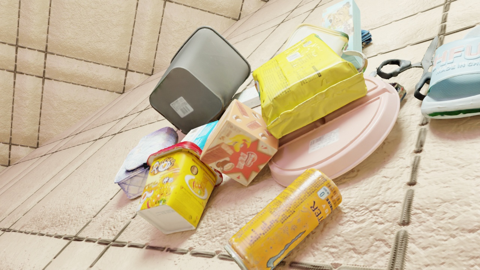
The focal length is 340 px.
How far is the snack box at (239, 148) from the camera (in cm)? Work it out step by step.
Edge pixels: (260, 114), (221, 173)
Real size ≈ 11.8 cm
Size in the image = √((260 - 221)² + (173 - 114)²) = 71 px
Distance = focal length · real size / size in the image = 340 · 11.8 / 71 = 56.5 cm
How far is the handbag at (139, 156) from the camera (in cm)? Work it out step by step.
Edge pixels: (170, 127), (124, 193)
Real size ≈ 19.6 cm
Size in the image = √((170 - 124)² + (193 - 127)²) = 80 px
Distance = focal length · real size / size in the image = 340 · 19.6 / 80 = 83.3 cm
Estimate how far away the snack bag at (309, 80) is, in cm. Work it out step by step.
Edge pixels: (264, 121), (361, 72)
Real size ≈ 18.5 cm
Size in the image = √((361 - 264)² + (121 - 72)²) = 109 px
Distance = focal length · real size / size in the image = 340 · 18.5 / 109 = 57.7 cm
